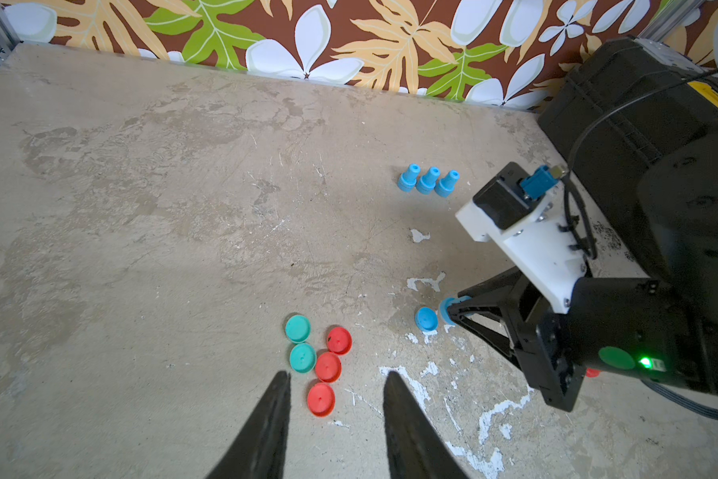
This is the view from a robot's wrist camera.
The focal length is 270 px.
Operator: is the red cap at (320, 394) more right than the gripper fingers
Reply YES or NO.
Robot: NO
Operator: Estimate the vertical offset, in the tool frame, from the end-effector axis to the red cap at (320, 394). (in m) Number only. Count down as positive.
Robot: 0.155
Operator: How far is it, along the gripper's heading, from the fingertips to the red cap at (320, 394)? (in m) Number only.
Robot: 0.102
